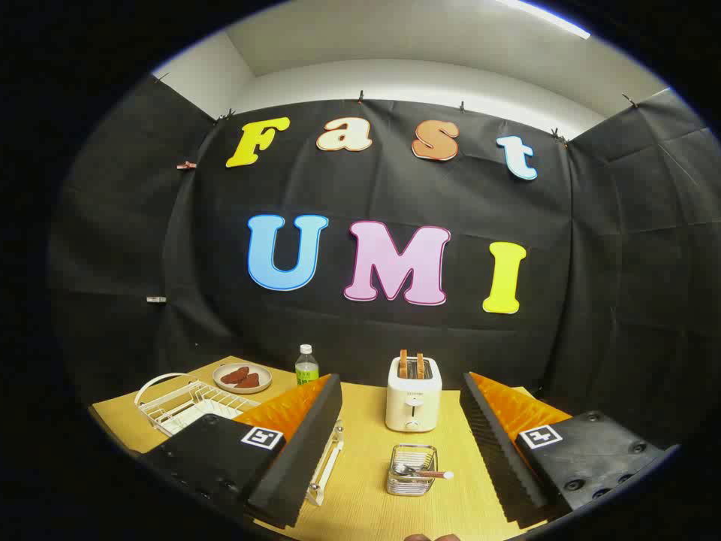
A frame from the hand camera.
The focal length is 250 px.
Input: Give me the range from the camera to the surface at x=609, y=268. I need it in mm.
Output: 583 millimeters.
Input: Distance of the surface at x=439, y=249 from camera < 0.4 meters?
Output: No.
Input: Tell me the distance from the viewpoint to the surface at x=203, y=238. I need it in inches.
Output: 36 inches.
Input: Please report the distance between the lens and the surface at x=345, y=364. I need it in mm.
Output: 810 millimeters.
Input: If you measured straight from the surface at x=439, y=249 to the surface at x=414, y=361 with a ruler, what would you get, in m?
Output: 0.44 meters.
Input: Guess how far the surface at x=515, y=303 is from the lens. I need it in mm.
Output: 774 millimeters.
